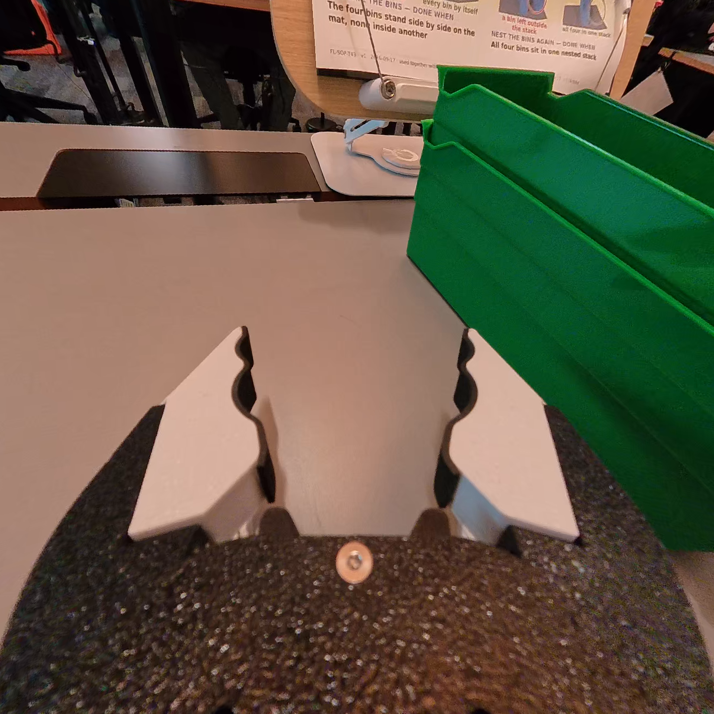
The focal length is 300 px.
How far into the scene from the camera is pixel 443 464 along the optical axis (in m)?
0.075

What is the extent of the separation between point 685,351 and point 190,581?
17.4cm

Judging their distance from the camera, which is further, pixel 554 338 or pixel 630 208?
pixel 554 338

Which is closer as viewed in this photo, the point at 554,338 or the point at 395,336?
the point at 554,338

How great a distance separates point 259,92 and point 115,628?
243.8cm

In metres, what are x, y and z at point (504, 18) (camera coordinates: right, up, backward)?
(0.116, 0.265, -0.235)

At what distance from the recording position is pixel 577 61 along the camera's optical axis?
258mm

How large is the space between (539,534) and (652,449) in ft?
0.428

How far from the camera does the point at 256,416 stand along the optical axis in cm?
17.5

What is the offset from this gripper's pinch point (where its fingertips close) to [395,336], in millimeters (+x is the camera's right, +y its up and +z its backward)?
(29, 1, -72)

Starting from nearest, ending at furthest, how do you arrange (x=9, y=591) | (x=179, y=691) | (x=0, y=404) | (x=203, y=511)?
1. (x=179, y=691)
2. (x=203, y=511)
3. (x=9, y=591)
4. (x=0, y=404)

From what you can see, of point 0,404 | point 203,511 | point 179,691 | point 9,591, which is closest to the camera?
point 179,691

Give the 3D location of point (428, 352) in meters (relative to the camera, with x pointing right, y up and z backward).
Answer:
(0.052, 0.003, -0.220)

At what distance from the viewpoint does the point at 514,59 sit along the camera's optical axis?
0.805 feet

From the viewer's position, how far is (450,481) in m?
0.071

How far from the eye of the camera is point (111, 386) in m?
0.173

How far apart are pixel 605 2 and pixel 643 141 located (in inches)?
7.52

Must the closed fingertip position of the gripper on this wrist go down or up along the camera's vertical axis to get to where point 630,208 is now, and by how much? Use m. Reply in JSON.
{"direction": "up", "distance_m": 0.046}

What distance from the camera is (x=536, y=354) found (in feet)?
0.601

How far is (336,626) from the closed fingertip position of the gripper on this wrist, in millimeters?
122

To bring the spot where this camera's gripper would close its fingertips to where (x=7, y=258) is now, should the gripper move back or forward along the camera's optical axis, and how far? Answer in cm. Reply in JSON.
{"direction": "forward", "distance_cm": 6.5}

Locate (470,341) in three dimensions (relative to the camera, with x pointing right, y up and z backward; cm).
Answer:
(4.5, 0.6, -11.8)

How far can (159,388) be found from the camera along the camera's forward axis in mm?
177

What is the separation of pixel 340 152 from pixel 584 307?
0.362 metres

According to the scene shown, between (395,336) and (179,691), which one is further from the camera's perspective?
(395,336)

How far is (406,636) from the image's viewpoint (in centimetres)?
4.2

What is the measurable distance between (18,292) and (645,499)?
1.292 feet
